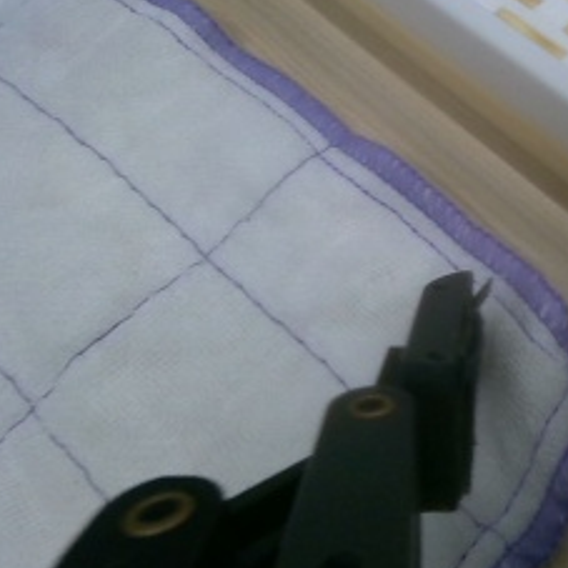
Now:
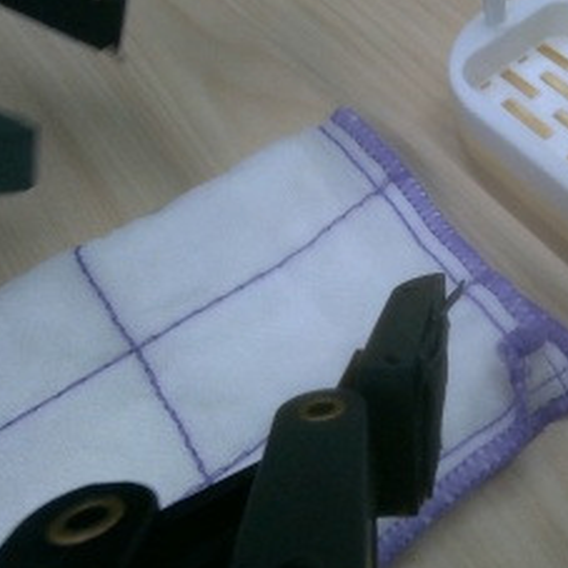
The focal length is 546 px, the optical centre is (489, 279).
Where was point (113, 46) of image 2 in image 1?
moved
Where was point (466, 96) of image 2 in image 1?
out of view
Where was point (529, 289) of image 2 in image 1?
[359, 115]
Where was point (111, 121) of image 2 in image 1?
out of view
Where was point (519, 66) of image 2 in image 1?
out of view
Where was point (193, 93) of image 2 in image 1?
out of view
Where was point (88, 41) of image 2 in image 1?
moved
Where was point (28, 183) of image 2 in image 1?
moved
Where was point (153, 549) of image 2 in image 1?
on the gripper
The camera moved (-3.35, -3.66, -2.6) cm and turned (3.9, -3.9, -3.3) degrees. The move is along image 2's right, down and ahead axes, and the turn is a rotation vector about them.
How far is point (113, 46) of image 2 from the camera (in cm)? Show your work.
Same point in image 1: it moved, so can't triangulate
Depth by eye ~ 16.5 cm
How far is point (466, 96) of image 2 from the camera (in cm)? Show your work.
Same point in image 1: out of view, so can't triangulate
Depth by eye ~ 17.1 cm
